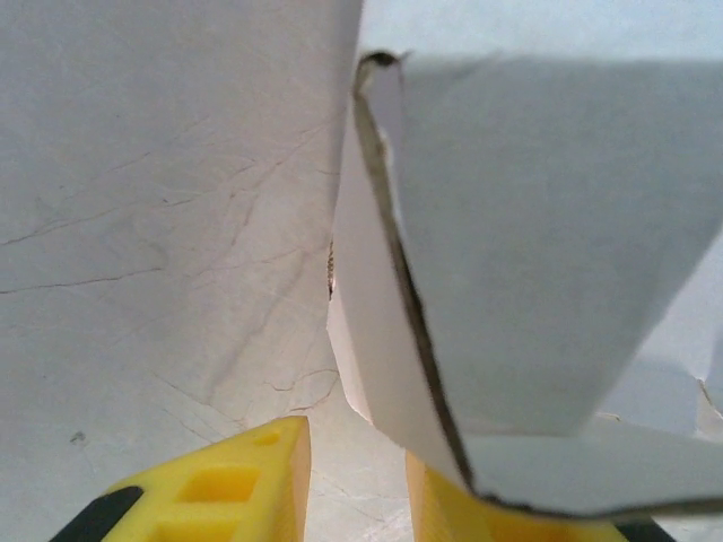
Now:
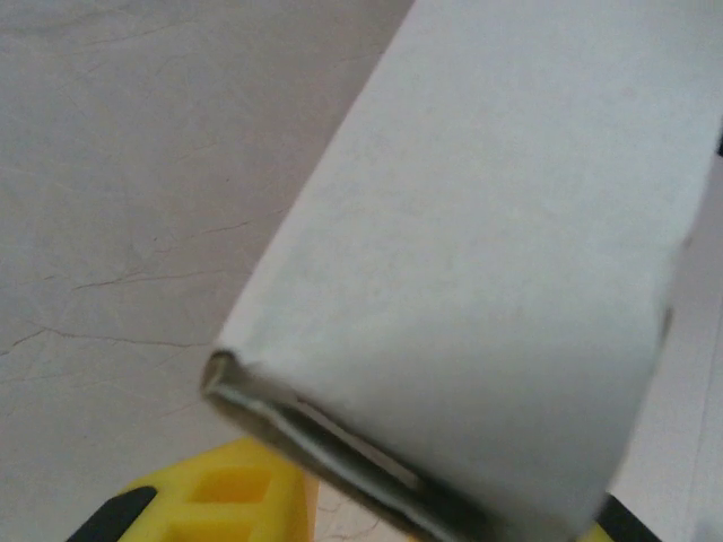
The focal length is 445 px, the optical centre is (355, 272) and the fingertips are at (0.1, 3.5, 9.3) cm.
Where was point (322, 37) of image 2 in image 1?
out of view
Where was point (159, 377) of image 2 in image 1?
[101, 311]
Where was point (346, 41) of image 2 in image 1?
out of view
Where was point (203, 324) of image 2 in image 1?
[130, 255]
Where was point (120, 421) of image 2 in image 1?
[74, 357]
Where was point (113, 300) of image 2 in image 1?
[35, 252]
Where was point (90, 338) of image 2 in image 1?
[23, 290]
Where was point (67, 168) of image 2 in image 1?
out of view
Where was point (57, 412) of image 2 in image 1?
[11, 362]
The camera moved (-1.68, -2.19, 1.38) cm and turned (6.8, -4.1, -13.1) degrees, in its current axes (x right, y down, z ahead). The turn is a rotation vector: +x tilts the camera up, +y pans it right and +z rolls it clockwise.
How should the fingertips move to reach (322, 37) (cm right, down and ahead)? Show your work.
Same point in image 1: out of view, so can't triangulate
Depth ≈ 19.2 cm
Right of the camera = (x − centre x) × depth ÷ focal length = (322 − 355) × 19.2 ÷ 445 = -1.4 cm
Down from the camera = (y − centre y) × depth ÷ focal length = (37 − 272) × 19.2 ÷ 445 = -10.1 cm
From the fingertips = (right, down, depth) − fingertips = (-1.4, -10.1, 19.2) − (0.1, 3.5, 9.3) = (-1.5, -13.6, 9.9) cm
Is that point where the fingertips would close? no
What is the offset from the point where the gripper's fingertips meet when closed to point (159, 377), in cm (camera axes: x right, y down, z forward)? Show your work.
Same point in image 1: (101, 311)
Lens distortion: small
Corrected for the turn = (101, 311) rotated by (-6.8, 4.1, 13.1) degrees = (131, 308)
Disparity in y = 308 − 377 = -69 px
Pixels from centre = 308 − 272 = 36 px
Depth = (focal length × move down − pixels from centre × move ahead) ÷ disparity = (445 × (-2.19) − 36 × 1.38) ÷ (-69) = (-974.55 − 49.68) ÷ (-69) = -1024.23 ÷ (-69) = 14.8 cm
Right of the camera = (x − centre x) × depth ÷ focal length = (159 − 355) × 14.8 ÷ 445 = -6.5 cm
Down from the camera = (y − centre y) × depth ÷ focal length = (377 − 272) × 14.8 ÷ 445 = 3.5 cm
From the fingertips = (right, down, depth) − fingertips = (-6.5, 3.5, 14.8) − (0.1, 3.5, 9.3) = (-6.6, 0.0, 5.5) cm
Is that point where the fingertips would close? no
